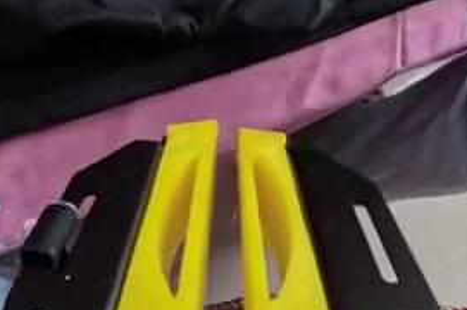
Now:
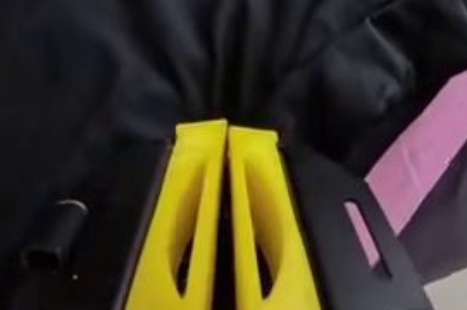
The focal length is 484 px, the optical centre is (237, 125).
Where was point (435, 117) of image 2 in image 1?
[423, 17]
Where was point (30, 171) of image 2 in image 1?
out of view
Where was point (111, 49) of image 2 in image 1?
out of view
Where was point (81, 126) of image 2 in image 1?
out of view
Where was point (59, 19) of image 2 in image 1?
out of view
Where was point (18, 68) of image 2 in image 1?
out of view
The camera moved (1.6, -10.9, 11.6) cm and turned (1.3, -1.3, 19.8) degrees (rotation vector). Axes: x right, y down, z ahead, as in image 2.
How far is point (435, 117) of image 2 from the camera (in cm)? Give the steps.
In image 1: (423, 17)
Lens distortion: too large to triangulate
Depth by eye ~ 22.9 cm
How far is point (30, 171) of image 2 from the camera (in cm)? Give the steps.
In image 1: out of view, so can't triangulate
Depth by eye ~ 15.6 cm
